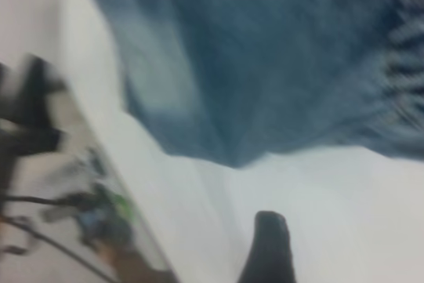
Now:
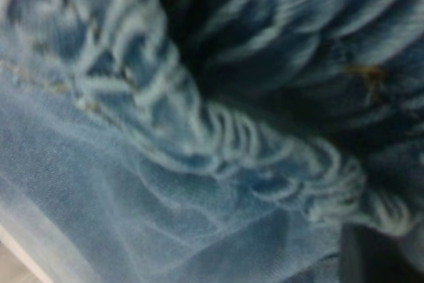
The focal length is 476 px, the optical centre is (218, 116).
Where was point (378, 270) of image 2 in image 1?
on the gripper
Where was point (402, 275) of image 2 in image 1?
on the gripper
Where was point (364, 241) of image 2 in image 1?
on the gripper
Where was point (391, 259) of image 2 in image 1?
on the gripper
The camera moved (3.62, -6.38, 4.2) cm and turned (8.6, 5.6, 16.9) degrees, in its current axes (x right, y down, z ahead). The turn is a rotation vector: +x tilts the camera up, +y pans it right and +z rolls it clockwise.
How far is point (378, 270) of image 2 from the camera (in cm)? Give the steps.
In image 1: it moves with the camera, so can't triangulate
Estimated depth ≈ 9.4 cm
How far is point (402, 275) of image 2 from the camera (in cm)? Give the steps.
In image 1: it moves with the camera, so can't triangulate
Estimated depth ≈ 9.2 cm
